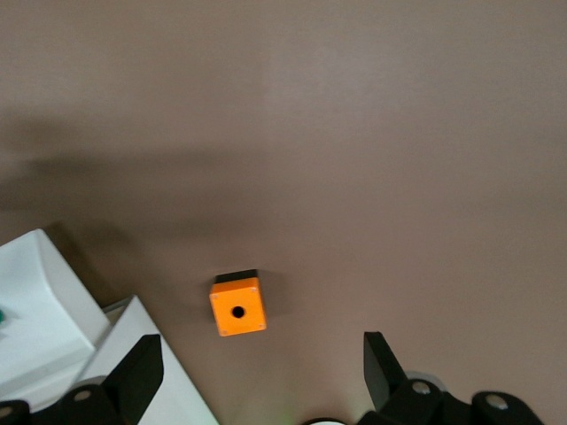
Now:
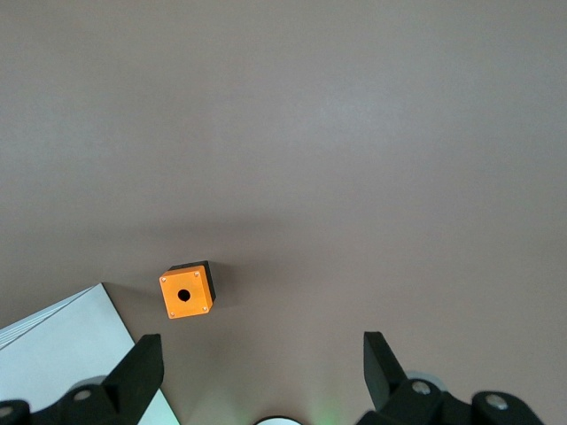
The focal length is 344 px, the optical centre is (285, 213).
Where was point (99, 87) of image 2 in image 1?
[127, 69]
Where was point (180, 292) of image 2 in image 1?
[234, 309]
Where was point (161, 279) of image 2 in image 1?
[212, 295]
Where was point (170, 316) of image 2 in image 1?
[222, 333]
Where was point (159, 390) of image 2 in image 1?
[202, 400]
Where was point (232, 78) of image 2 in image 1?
[292, 62]
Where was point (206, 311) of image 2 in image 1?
[263, 327]
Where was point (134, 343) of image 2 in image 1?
[174, 357]
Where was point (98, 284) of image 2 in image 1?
[135, 297]
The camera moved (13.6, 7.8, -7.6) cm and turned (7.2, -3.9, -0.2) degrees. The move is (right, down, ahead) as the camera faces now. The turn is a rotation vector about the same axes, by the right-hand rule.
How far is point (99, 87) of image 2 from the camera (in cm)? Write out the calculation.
In image 1: (127, 69)
Lens distortion: small
With the camera's turn undone = (127, 69) rotated by (-7.2, 3.9, 0.2) degrees = (161, 120)
Disparity in x = 161 − 99 = 62 px
Pixels from centre = 161 − 285 = -124 px
Depth = (focal length × move right − pixels from centre × move ahead) ÷ disparity = (344 × 13.6 − (-124) × (-7.6)) ÷ 62 = (4678.4 − 942.4) ÷ 62 = 3736 ÷ 62 = 60.3 cm
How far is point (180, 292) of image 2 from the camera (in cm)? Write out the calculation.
In image 1: (234, 309)
Lens distortion: small
With the camera's turn undone = (234, 309) rotated by (-7.2, 3.9, 0.2) degrees = (256, 356)
Disparity in x = 256 − 180 = 76 px
Pixels from centre = 256 − 285 = -29 px
Depth = (focal length × move right − pixels from centre × move ahead) ÷ disparity = (344 × 13.6 − (-29) × (-7.6)) ÷ 76 = (4678.4 − 220.4) ÷ 76 = 4458 ÷ 76 = 58.7 cm
